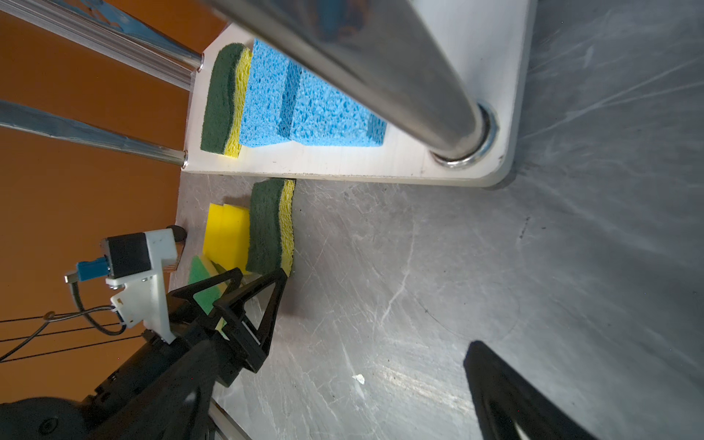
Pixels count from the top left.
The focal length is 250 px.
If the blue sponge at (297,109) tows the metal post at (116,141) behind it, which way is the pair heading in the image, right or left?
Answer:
right
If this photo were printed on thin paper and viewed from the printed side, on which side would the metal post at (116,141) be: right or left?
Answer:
left
